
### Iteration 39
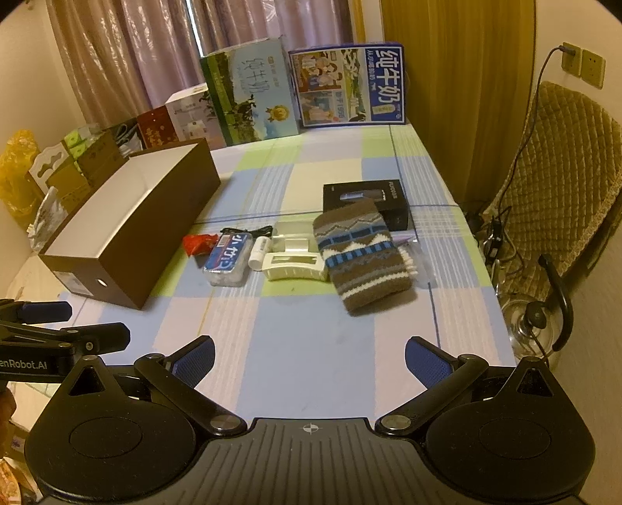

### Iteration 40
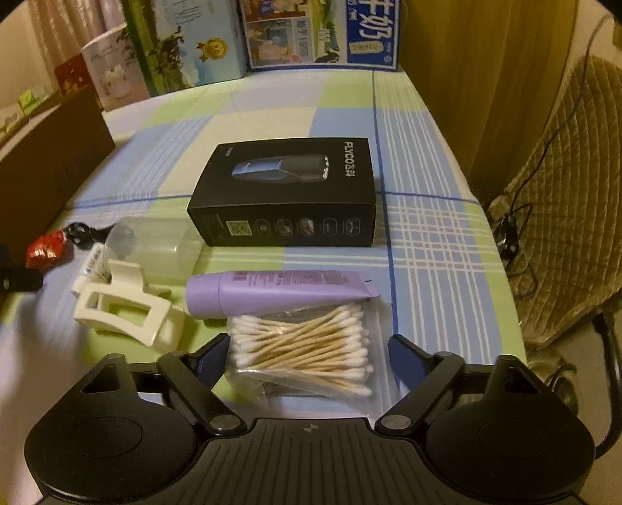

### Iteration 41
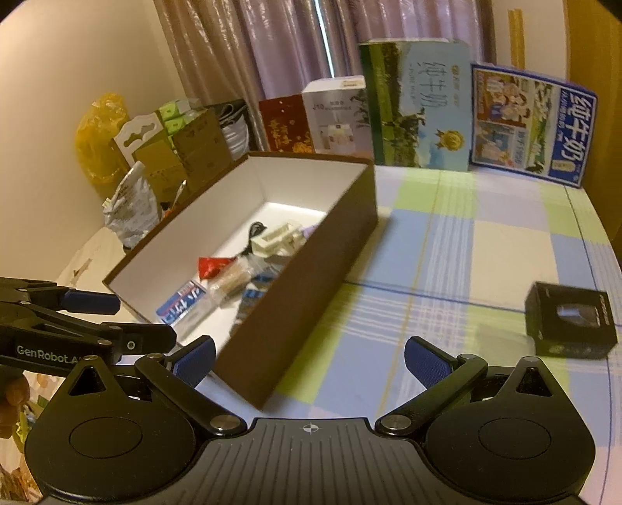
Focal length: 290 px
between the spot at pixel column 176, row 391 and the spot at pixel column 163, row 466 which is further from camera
The spot at pixel column 176, row 391
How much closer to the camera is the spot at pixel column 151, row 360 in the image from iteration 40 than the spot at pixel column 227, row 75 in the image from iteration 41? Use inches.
49.5 inches
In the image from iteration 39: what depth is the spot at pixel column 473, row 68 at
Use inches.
23.4 inches
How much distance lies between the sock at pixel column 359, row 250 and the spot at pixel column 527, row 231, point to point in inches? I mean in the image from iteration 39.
27.9 inches
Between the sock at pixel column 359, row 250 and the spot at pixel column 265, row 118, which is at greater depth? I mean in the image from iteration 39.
The spot at pixel column 265, row 118
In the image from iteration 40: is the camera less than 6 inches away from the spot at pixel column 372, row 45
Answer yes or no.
No
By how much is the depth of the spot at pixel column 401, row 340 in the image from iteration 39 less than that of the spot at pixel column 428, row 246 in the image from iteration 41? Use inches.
3.9 inches
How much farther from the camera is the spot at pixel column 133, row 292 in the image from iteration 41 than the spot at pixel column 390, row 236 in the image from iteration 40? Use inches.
5.9 inches
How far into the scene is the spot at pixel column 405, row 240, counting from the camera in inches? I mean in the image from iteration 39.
16.2 inches
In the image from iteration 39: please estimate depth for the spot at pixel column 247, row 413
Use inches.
10.9 inches
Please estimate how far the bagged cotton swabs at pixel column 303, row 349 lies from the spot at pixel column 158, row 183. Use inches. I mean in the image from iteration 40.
9.9 inches
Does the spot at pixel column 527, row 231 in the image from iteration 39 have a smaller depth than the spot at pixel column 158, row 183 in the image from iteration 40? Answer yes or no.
No
